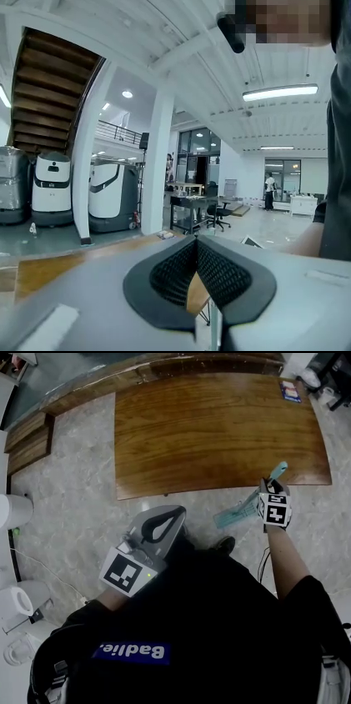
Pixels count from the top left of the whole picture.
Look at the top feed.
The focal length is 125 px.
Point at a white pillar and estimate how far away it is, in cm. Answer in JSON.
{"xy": [155, 167], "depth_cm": 164.5}
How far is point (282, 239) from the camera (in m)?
2.171
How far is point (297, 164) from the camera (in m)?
4.367
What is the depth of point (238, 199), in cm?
546.7
